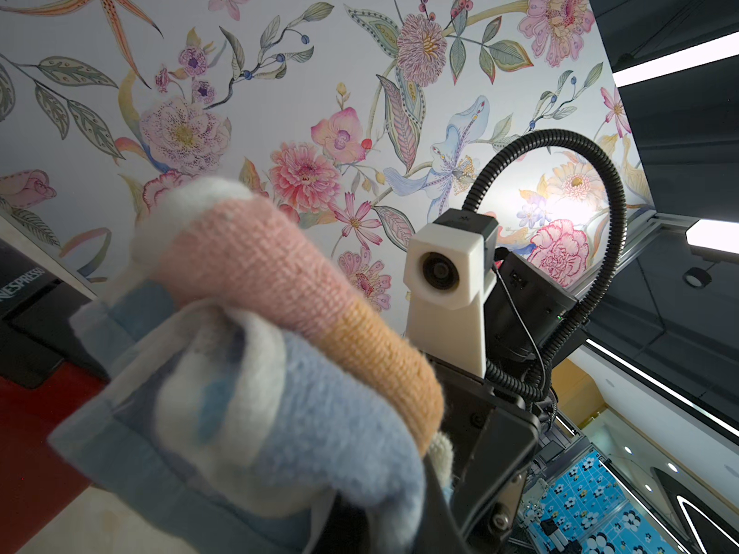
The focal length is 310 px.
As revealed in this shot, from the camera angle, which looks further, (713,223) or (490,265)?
(713,223)

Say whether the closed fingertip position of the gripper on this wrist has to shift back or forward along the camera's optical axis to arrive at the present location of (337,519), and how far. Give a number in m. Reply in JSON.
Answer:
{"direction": "back", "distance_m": 0.034}

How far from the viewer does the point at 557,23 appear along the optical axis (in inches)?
21.53

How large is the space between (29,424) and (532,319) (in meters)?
0.276

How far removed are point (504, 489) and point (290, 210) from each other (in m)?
0.517

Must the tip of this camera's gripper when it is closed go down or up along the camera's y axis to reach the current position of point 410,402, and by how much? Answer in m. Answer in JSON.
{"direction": "up", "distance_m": 0.024}

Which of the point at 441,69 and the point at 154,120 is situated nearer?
the point at 154,120

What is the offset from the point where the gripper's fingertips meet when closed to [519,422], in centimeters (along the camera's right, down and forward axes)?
(6.0, 1.2, 3.9)

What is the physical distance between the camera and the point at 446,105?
1.828 feet

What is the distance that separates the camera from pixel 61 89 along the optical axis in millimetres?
472

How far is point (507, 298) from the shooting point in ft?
0.686

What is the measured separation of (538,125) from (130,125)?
71.3cm

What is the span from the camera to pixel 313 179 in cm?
55.8

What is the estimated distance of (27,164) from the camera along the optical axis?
0.490 metres

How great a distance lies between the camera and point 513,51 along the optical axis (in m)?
0.548

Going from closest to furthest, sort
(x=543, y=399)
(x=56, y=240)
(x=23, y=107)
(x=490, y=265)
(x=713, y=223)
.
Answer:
1. (x=490, y=265)
2. (x=543, y=399)
3. (x=23, y=107)
4. (x=56, y=240)
5. (x=713, y=223)

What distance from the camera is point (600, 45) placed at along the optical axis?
57.1cm

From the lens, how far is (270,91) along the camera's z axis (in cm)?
51.1

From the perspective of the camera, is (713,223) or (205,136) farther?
(713,223)

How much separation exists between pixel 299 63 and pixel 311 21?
61 mm

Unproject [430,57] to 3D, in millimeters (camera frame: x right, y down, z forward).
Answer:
(108, -360, 531)

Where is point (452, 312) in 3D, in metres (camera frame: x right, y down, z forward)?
(0.043, 0.017, 0.157)

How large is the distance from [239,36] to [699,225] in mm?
912

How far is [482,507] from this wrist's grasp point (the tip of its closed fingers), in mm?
55

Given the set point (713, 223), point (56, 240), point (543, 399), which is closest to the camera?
point (543, 399)

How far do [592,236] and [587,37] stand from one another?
37.9cm

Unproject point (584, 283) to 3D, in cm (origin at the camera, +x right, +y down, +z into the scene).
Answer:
(50.7, 1.5, 70.0)
